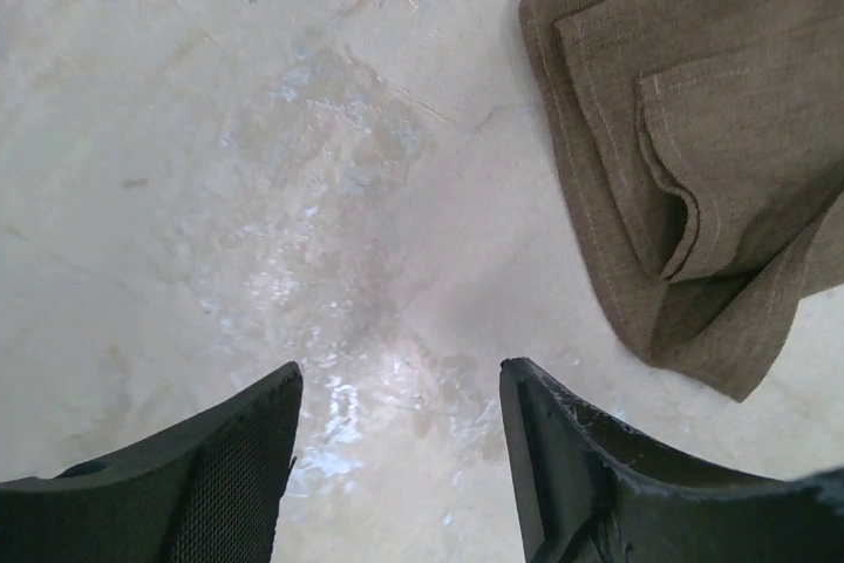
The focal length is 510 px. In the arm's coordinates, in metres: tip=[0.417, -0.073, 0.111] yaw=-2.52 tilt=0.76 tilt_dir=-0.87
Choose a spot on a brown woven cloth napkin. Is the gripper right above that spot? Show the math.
Brown woven cloth napkin: at (736, 108)
Going straight down, the gripper lands at: (433, 323)
Error right in the picture: about 0.134 m
Error up in the picture: about 0.098 m
Picture right, in the arm's axes = (cos(yaw), sin(yaw)) = (cos(-2.52), sin(-2.52)) = (-0.813, -0.582)
Picture up, in the arm's axes = (-sin(yaw), cos(yaw)) = (0.582, -0.813)
Move = error right * picture right + error up * picture up = 0.134 * (-0.813, -0.582) + 0.098 * (0.582, -0.813) = (-0.052, -0.158) m
Goal = tip + move = (0.417, -0.073) + (-0.052, -0.158) = (0.365, -0.231) m
Length of the move = sqrt((-0.052)^2 + (-0.158)^2) = 0.166 m
Lined up (within 0.02 m)? 0.166 >= 0.02, so no
